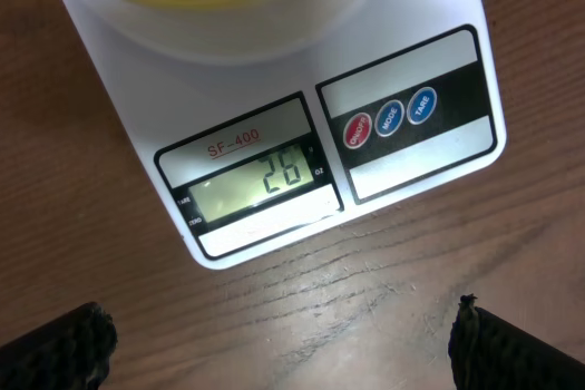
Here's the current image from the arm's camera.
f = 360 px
**Question:** up or down, tool frame, gripper line to the display, how far
**Answer:** up 0.7 centimeters

**Question:** Tell me the sideways offset of the display relative to the end effector.
**Answer:** left 1.9 centimeters

**Question:** Determine the left-right offset of the scale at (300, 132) from the fingertips.
**Answer:** right 0.7 centimeters

**Question:** how much further does the gripper need to advance to be level with the scale
A. 7.8 centimeters B. 4.5 centimeters
**Answer:** A

